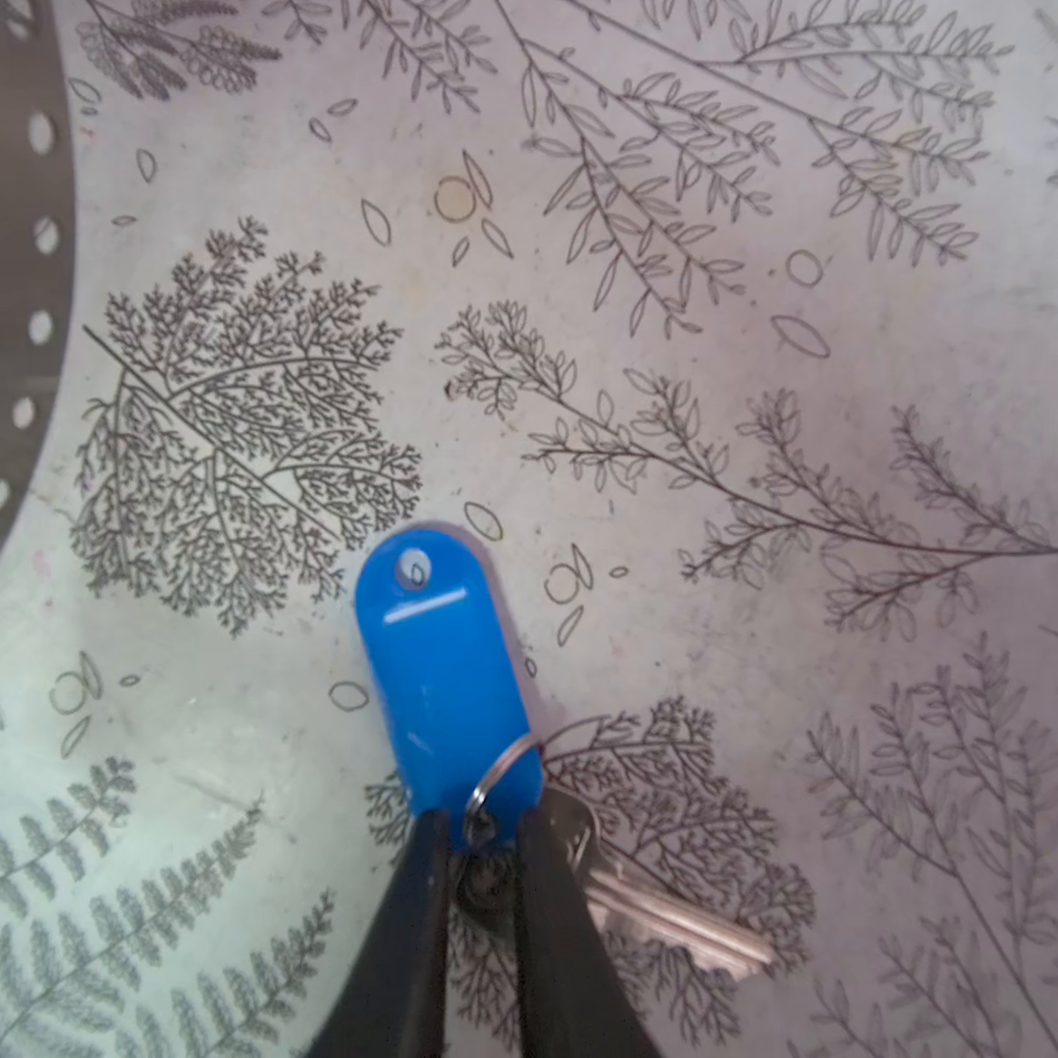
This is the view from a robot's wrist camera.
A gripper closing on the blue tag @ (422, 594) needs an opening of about 2.1 cm.
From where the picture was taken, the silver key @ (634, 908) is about 10.1 cm away.
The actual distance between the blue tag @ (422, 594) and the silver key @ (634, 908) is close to 6.0 cm.
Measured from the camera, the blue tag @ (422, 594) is 9.7 cm away.
